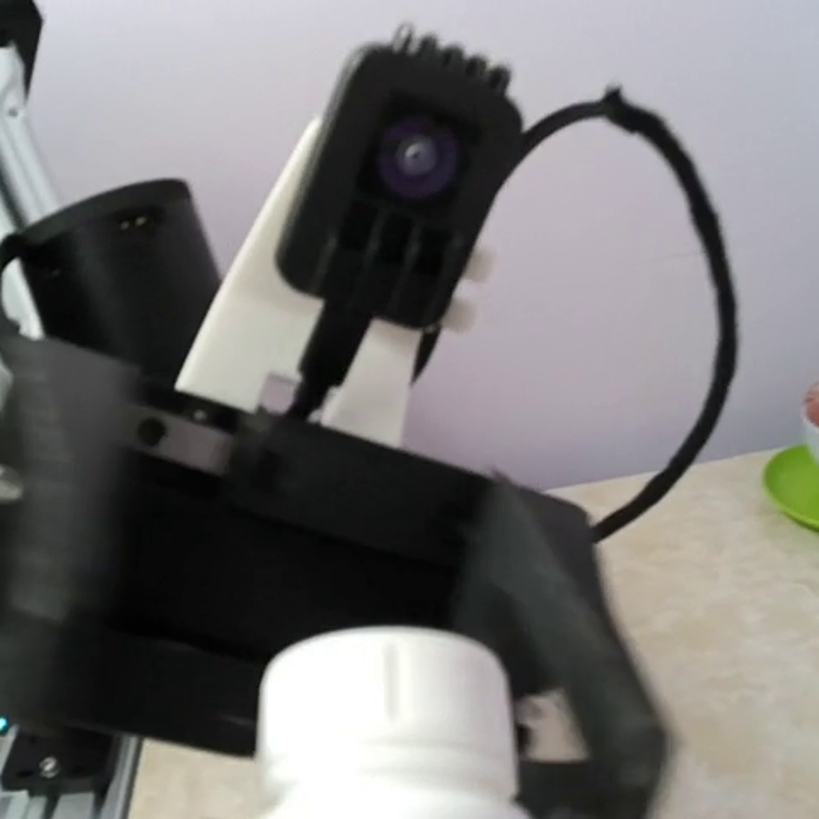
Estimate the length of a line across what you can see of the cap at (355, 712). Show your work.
Real span: about 2.8 cm
Opposite edges: (260, 712), (511, 714)
Apparent span = sqrt((511 - 260)^2 + (714 - 712)^2) = 251 px
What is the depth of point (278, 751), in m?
0.09
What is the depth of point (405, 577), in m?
0.18
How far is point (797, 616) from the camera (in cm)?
52.7
